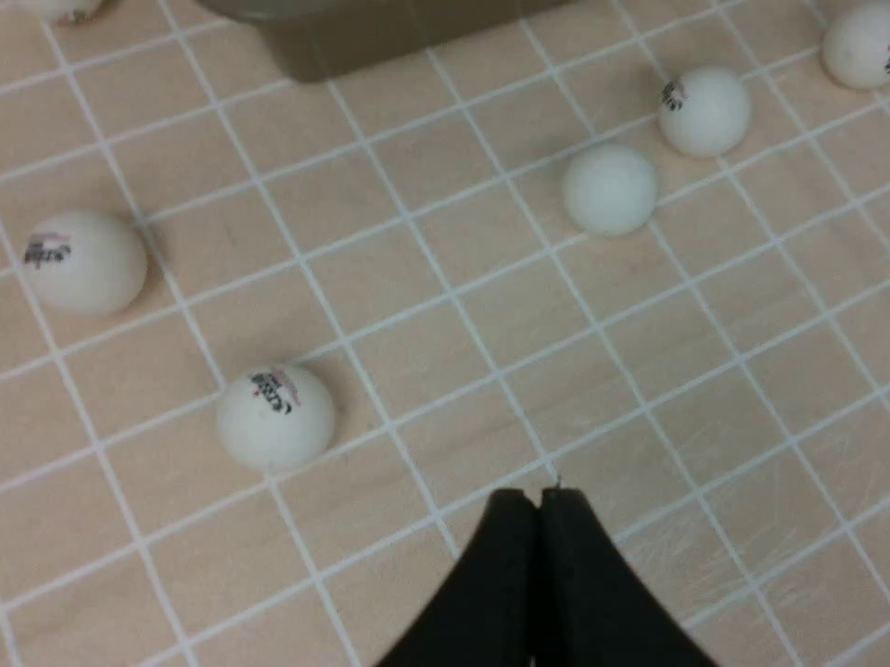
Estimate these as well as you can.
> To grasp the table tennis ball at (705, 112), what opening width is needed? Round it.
~0.04 meters
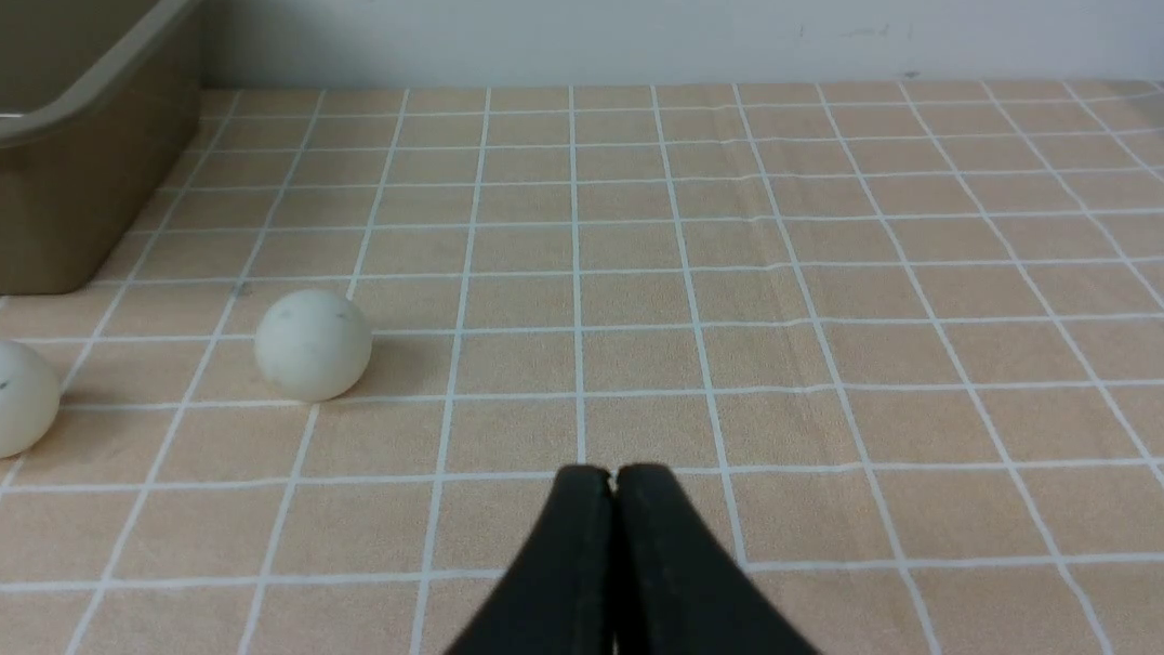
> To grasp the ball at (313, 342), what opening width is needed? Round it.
~0.04 meters
